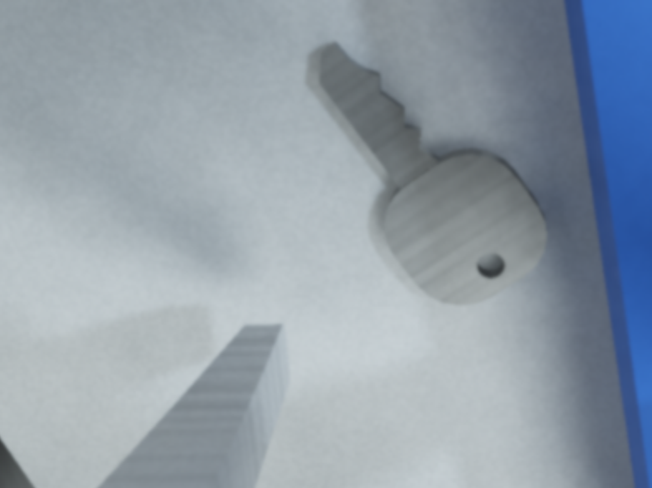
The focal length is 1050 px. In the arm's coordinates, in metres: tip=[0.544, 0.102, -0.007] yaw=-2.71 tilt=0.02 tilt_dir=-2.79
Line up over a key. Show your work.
Key: pixel (440, 195)
Going straight down, the gripper lands at: (522, 292)
Gap right in the image ~ -0.011 m
Gap up in the image ~ 0.016 m
Image right, in the arm's axes = (cos(yaw), sin(yaw)) = (cos(-2.71), sin(-2.71)) = (-0.908, -0.418)
Image up, in the arm's axes = (-sin(yaw), cos(yaw)) = (0.418, -0.908)
Move = gap right * image right + gap up * image up = -0.011 * (-0.908, -0.418) + 0.016 * (0.418, -0.908) = (0.017, -0.010) m
New position = tip + move = (0.544, 0.102) + (0.017, -0.010) = (0.561, 0.092) m
Distance to move = sqrt(0.017**2 + (-0.010)**2) = 0.01972 m
Lined up before moving (within 0.02 m)? 0.01972 < 0.02, so yes
